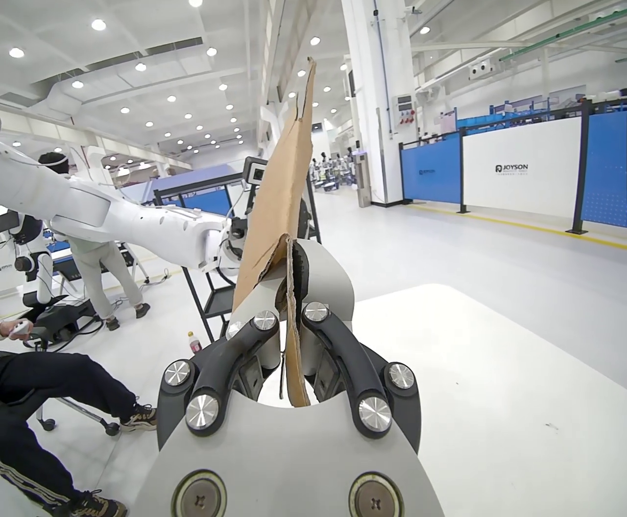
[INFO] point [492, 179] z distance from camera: 2.93m.
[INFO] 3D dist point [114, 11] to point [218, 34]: 1.49m.
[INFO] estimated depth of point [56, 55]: 2.93m.
